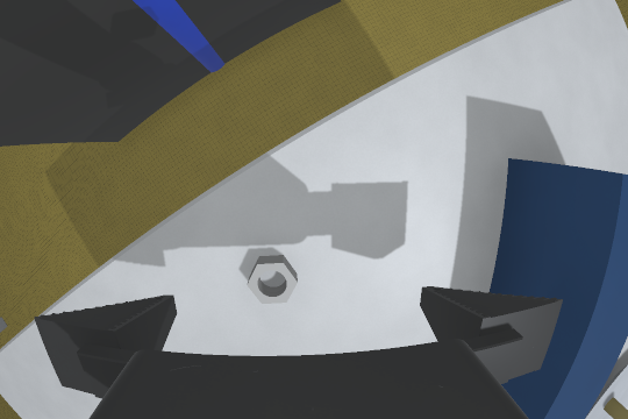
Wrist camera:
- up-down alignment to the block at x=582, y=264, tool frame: 0.02 m up
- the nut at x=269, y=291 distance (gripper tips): 0.03 m
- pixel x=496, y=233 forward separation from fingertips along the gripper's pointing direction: 0.03 m
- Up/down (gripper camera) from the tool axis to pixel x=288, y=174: up
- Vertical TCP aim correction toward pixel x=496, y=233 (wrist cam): up
